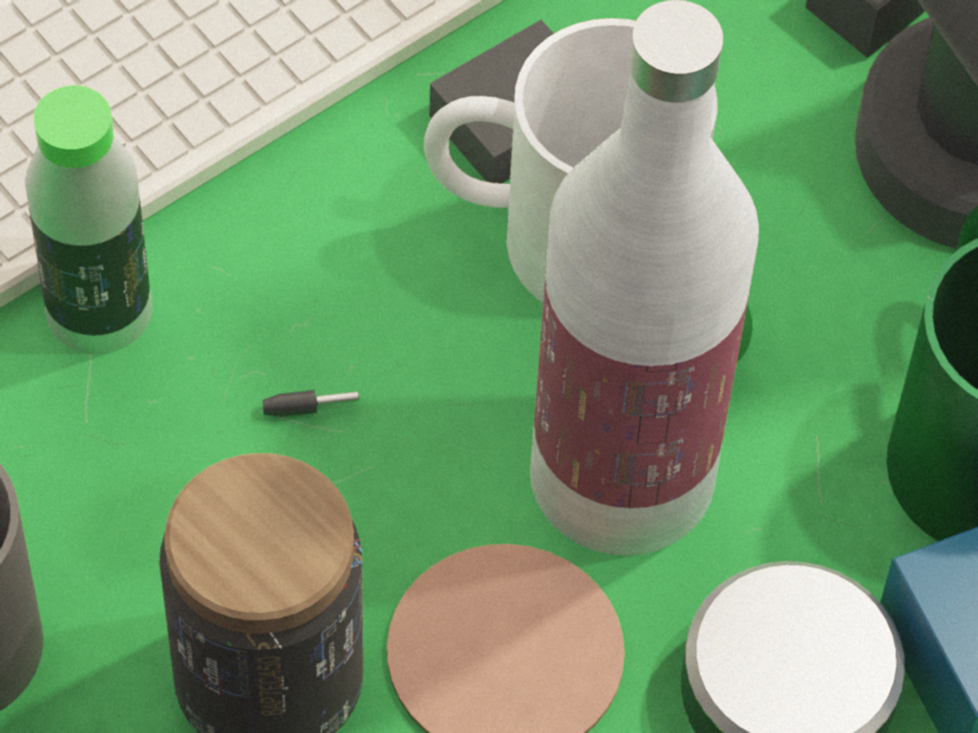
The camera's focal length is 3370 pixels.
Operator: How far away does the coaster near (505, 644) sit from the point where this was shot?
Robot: ~1.34 m
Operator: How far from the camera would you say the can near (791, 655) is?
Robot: ~1.31 m
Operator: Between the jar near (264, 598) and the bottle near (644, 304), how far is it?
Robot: ~0.17 m
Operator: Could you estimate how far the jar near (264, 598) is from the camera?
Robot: ~1.21 m
